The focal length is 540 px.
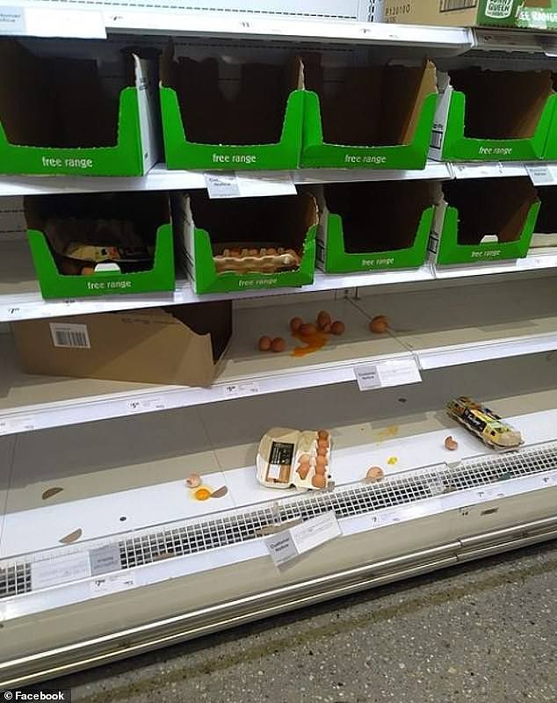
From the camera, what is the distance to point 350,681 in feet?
4.32

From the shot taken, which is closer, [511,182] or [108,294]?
[108,294]

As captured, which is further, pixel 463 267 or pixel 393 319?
pixel 393 319

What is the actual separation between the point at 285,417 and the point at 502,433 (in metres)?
0.65

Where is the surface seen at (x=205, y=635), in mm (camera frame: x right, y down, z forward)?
(-190, 737, 1406)

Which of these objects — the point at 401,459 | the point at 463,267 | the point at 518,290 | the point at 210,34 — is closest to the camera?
the point at 210,34

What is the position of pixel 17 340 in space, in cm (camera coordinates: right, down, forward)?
(-62, -3, 130)

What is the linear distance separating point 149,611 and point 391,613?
2.13 ft

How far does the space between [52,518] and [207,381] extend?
520 millimetres

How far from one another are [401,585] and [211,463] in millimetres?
650

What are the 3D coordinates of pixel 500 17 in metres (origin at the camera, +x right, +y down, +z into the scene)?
(0.44, -0.66, 1.06)

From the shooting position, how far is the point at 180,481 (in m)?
1.46

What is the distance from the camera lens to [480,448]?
164cm

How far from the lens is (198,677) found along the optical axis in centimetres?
132

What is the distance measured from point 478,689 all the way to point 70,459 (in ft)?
3.95

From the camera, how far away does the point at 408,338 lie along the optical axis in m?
1.58

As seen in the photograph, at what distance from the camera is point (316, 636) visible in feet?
4.65

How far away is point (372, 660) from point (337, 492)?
0.42 metres

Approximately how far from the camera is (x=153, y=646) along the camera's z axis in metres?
1.33

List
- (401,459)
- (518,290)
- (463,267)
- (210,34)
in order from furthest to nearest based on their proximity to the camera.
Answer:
(518,290) → (401,459) → (463,267) → (210,34)

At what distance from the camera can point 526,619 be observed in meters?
1.48

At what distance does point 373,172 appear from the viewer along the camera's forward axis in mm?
1179

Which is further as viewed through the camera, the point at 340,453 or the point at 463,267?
the point at 340,453
